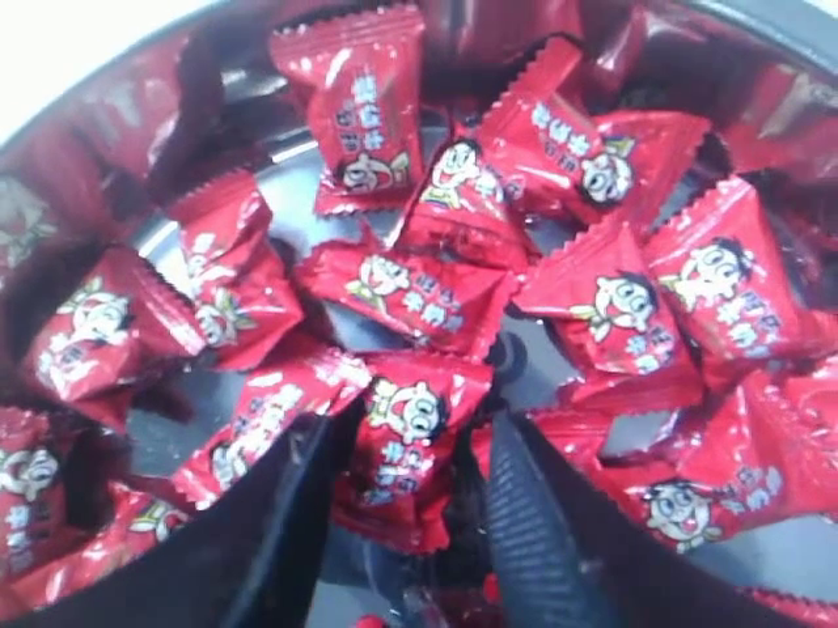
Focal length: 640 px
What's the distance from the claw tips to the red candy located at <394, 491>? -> The distance from the fingertips to the red candy located at <394, 491> is 0.4 in.
